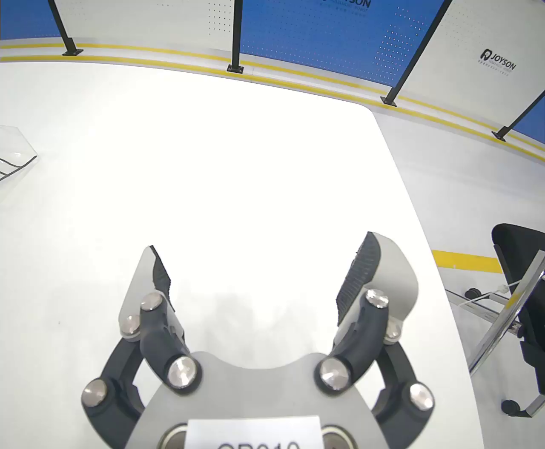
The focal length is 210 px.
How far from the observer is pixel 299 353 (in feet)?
0.551

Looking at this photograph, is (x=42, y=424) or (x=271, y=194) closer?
(x=42, y=424)

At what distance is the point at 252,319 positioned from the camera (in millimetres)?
176

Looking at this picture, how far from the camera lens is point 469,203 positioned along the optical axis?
1.368 meters

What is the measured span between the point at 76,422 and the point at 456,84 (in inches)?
112.11

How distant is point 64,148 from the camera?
248 millimetres

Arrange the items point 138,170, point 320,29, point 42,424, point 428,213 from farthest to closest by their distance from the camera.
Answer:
point 320,29, point 428,213, point 138,170, point 42,424

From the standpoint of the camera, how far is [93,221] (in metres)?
0.202

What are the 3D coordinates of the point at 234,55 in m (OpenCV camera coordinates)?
(-0.223, -1.396, 1.584)

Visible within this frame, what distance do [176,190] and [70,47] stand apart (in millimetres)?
2394

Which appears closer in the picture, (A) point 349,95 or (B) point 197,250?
(B) point 197,250

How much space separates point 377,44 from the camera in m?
1.496

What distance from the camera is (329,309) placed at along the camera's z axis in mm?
189

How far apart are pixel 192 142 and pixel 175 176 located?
0.068m

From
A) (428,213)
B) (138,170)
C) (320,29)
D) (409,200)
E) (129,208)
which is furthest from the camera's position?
(320,29)

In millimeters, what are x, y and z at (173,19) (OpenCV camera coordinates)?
(-638, -1515, 1371)

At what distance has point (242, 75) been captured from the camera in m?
1.689

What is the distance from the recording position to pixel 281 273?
7.91 inches

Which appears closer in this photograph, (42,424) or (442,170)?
(42,424)

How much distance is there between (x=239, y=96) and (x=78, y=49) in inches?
86.78

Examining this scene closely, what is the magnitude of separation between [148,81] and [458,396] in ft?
1.918

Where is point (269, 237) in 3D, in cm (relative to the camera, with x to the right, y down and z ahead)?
(0.7, 1.1, 22.0)

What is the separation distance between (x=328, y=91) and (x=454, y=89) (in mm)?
1199
